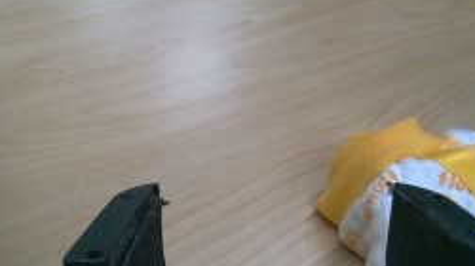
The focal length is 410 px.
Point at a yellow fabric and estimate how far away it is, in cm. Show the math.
Pixel: (371, 149)
Endpoints: (320, 198), (416, 126)
Size in the image = sqrt((416 - 320)**2 + (198 - 126)**2) = 120 px
Real size ~ 6.2 cm
Distance = focal length * real size / size in the image = 410 * 6.2 / 120 = 21.2 cm
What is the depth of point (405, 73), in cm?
34.5
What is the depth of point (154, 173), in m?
0.24
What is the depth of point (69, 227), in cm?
21.4
